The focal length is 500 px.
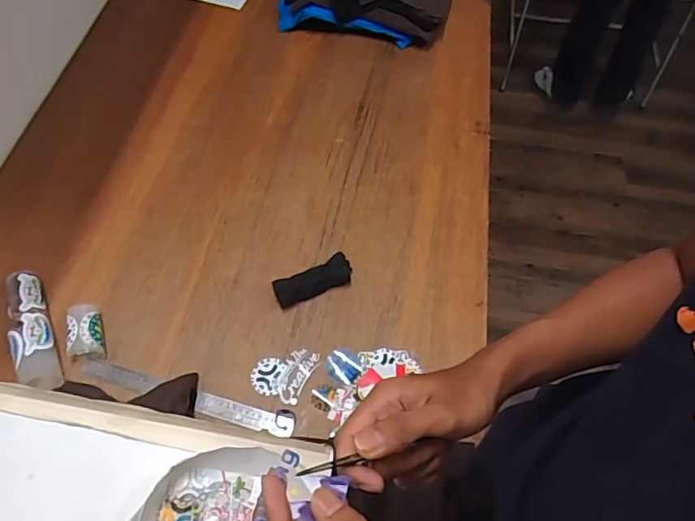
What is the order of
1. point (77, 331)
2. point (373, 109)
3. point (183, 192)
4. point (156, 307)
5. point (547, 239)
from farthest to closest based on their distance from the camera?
point (547, 239)
point (373, 109)
point (183, 192)
point (156, 307)
point (77, 331)

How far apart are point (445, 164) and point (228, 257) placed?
45.0cm

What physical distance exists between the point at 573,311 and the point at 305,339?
0.449 m

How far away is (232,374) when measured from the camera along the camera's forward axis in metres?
0.761

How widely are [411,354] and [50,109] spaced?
32.88 inches

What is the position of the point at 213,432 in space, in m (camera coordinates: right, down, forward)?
(-0.148, 0.190, 0.557)

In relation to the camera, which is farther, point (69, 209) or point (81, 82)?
point (81, 82)

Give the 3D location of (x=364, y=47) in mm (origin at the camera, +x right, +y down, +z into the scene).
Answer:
(38, -483, 1144)

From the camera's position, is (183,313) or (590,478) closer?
(590,478)

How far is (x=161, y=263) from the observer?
0.840 meters

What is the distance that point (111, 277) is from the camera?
82.5 cm

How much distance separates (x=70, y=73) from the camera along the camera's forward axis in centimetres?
105.4

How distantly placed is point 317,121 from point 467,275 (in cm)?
43.4

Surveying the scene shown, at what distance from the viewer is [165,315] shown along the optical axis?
809 mm

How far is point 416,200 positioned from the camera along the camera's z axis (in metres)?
0.934

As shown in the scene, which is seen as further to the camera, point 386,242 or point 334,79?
point 334,79

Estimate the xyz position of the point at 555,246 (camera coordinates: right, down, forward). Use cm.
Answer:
(77.9, -5.3, 188.8)

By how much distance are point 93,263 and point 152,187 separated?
16.7cm

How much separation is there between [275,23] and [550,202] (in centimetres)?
125.9

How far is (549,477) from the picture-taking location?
1.296ft

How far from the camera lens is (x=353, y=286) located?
83.1 centimetres

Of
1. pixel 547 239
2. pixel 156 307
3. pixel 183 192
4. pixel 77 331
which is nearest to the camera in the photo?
pixel 77 331

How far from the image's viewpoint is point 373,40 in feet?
3.759
